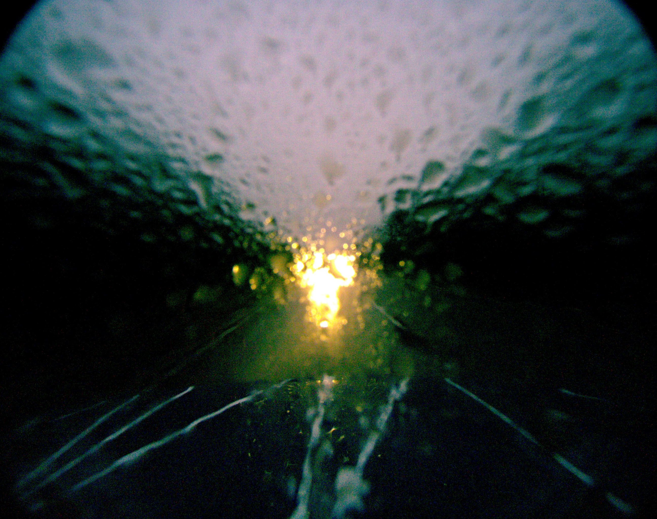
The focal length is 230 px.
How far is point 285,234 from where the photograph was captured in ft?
159

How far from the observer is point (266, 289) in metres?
13.7

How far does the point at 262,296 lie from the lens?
36.4ft

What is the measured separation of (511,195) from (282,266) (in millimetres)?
31374

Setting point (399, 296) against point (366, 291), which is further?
point (366, 291)

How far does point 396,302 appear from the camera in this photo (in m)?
8.68

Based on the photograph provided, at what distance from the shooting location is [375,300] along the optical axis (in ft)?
30.1

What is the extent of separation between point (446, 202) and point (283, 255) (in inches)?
1003

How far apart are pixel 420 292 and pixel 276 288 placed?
27.3ft

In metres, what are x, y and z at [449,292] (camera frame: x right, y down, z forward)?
(5.48, 1.40, 10.60)

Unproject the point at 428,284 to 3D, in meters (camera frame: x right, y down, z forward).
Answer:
(5.80, 1.30, 13.53)

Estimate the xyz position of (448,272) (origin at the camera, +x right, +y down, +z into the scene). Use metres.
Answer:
(9.22, 0.81, 17.94)

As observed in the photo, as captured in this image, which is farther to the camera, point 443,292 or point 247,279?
point 247,279

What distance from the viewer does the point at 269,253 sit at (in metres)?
31.6

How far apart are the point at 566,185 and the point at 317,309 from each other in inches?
551

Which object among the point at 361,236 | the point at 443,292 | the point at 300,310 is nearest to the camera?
the point at 300,310

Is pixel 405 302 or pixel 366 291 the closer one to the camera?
pixel 405 302

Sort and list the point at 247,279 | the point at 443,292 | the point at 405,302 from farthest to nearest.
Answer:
the point at 247,279, the point at 443,292, the point at 405,302

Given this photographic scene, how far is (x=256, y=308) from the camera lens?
862 centimetres

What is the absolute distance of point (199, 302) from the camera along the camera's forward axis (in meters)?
12.9

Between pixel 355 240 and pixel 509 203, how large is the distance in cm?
5252

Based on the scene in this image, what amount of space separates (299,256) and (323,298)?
4446 centimetres

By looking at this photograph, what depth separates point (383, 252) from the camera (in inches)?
1624
